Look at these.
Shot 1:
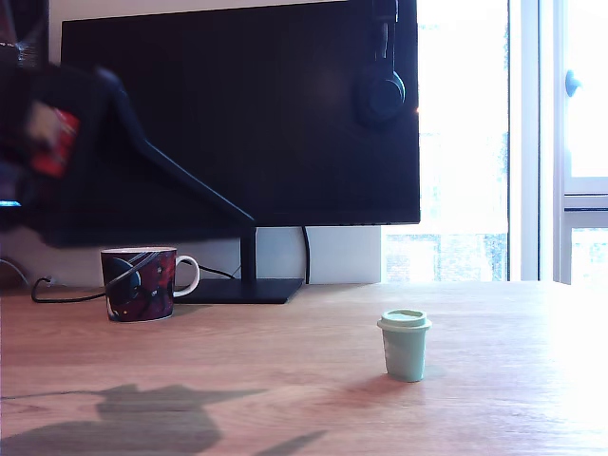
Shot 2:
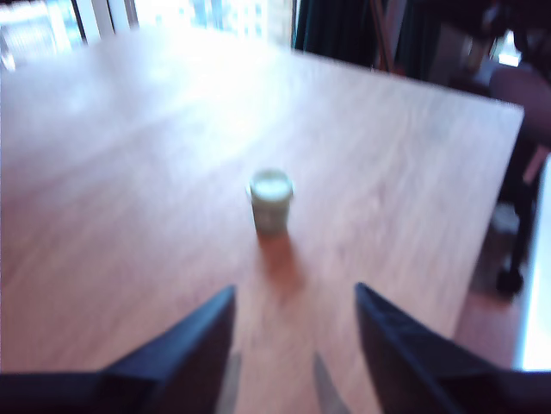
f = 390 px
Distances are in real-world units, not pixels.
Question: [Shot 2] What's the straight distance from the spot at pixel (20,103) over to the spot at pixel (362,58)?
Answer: Around 110.5 centimetres.

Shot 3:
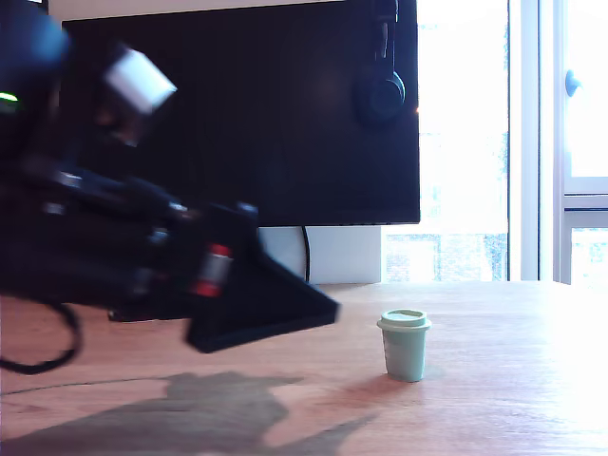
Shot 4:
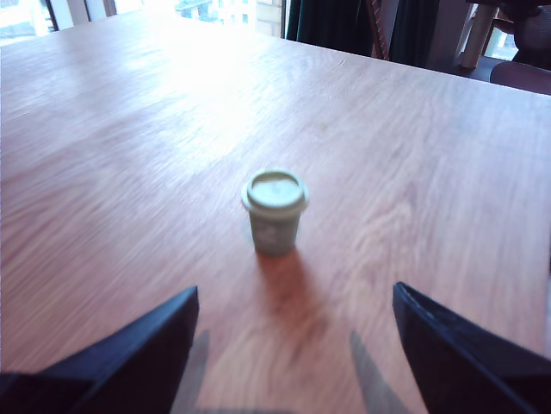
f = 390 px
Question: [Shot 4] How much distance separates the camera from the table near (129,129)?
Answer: Maybe 33.8 centimetres.

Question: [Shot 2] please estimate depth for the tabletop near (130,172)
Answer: Estimated at 38.2 centimetres.

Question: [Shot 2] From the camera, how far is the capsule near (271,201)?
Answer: Around 28.4 centimetres.

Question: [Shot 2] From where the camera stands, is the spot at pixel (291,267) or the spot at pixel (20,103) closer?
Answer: Closer: the spot at pixel (291,267)

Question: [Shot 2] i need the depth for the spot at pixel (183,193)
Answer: It's roughly 35.6 centimetres from the lens.

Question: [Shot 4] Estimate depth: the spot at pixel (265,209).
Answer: Roughly 20.0 centimetres.

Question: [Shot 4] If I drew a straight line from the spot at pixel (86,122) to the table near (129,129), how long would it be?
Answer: Estimated: 4.2 centimetres.

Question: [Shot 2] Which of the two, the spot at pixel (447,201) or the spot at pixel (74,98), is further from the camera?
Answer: It would be the spot at pixel (74,98).

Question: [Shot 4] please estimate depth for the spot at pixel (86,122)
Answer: Maybe 34.6 centimetres.

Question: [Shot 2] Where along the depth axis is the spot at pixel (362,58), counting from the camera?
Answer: 134.0 centimetres, roughly.

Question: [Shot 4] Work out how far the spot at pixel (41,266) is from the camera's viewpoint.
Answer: Approximately 21.7 centimetres.

